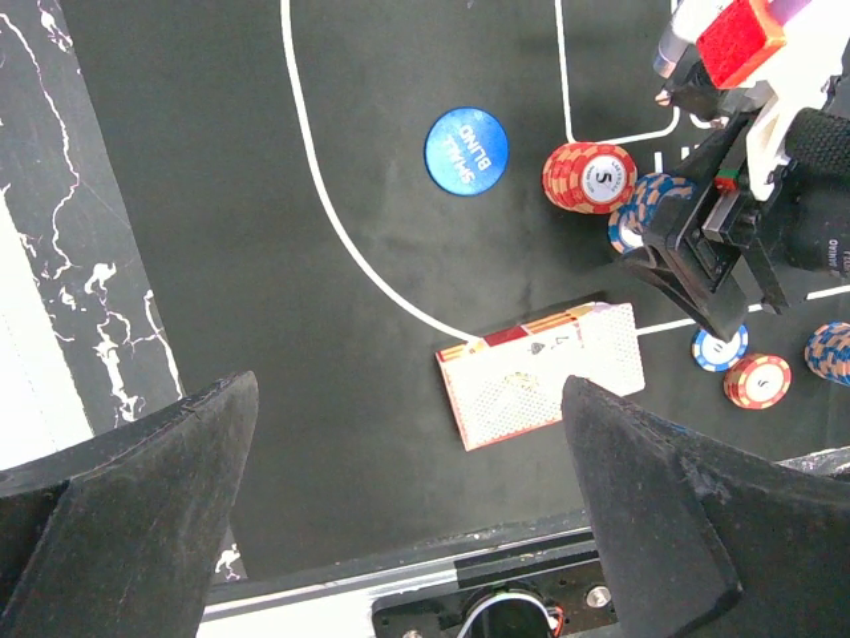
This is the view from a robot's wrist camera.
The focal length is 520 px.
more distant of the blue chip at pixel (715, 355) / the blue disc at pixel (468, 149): The blue chip.
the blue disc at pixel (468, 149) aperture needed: 0.049 m.
